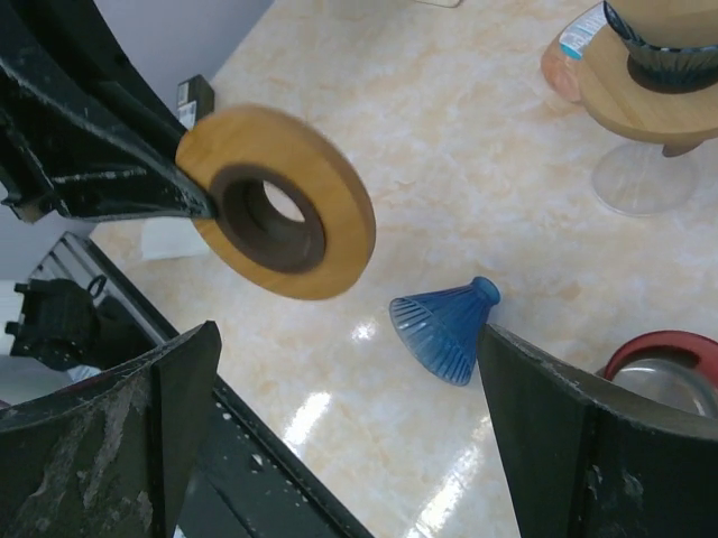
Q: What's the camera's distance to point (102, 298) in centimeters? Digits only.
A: 64.2
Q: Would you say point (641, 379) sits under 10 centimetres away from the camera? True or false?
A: false
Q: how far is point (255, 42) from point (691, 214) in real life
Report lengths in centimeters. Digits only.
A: 68.7
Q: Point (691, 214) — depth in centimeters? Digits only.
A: 37.6
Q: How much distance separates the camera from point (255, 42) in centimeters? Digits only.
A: 74.6
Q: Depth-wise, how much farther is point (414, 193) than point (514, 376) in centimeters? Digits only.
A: 38.4
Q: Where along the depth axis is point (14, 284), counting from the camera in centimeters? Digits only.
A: 45.5
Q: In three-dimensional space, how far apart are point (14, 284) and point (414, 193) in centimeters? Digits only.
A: 43.9
